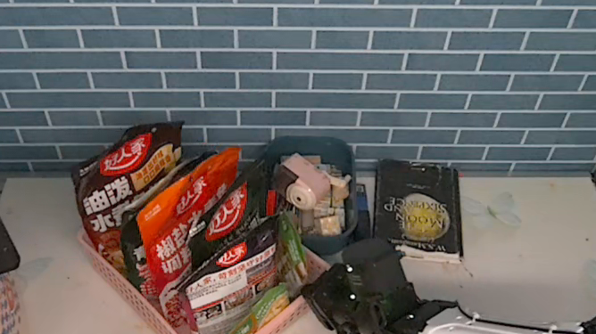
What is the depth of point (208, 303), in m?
0.884
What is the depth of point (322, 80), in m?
1.117
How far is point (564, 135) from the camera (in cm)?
121.6
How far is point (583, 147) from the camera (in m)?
1.239
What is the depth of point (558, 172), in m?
1.276
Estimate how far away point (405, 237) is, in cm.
112.8
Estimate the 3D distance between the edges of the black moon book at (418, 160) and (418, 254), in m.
0.210
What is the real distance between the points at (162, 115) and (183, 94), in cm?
6.7
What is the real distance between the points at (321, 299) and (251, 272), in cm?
10.3
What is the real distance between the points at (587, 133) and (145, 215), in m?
0.849
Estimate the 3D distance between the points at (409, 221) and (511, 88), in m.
0.287
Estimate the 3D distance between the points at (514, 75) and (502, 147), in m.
0.163
